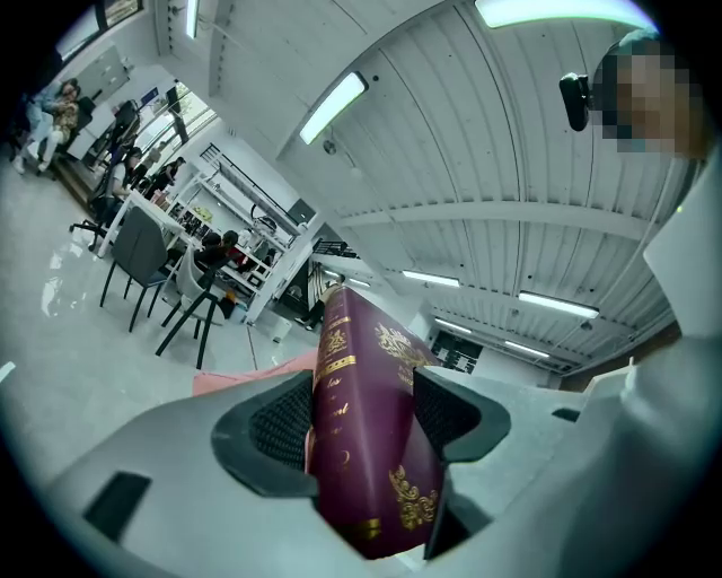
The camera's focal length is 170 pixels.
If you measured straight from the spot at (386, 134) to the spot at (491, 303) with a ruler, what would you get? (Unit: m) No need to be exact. It's about 3.72 metres.
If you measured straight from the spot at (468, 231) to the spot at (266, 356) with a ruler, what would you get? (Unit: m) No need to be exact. It's about 3.23 metres.
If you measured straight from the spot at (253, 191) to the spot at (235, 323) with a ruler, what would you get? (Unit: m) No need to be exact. It's about 1.98 metres.
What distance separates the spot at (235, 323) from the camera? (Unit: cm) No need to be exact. 214 centimetres or so.
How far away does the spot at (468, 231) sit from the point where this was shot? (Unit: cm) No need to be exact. Looks like 217 centimetres.
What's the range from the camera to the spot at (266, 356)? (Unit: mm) 1975 millimetres from the camera.
